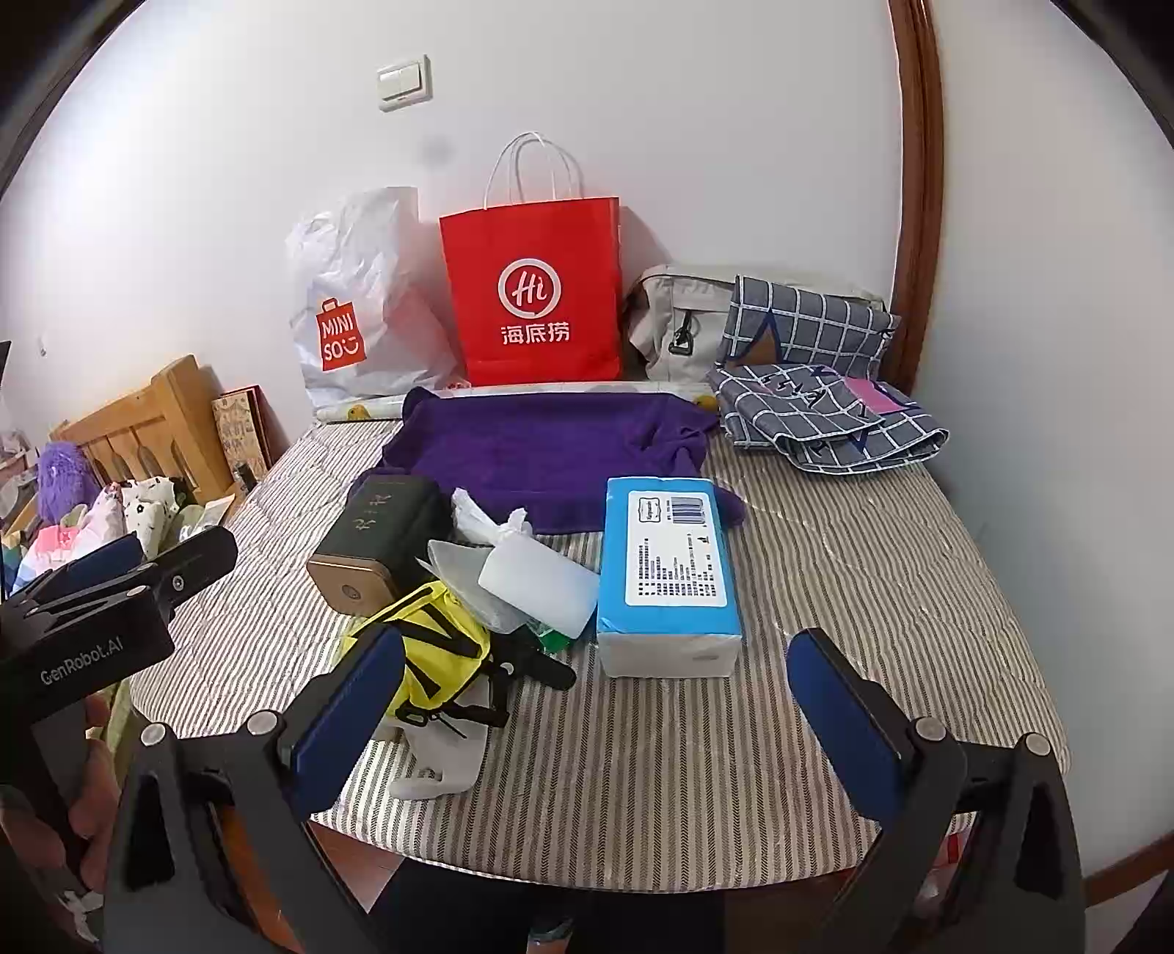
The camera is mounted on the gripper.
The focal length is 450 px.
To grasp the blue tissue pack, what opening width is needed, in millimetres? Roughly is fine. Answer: 89 mm
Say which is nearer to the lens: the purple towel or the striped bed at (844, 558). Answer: The striped bed
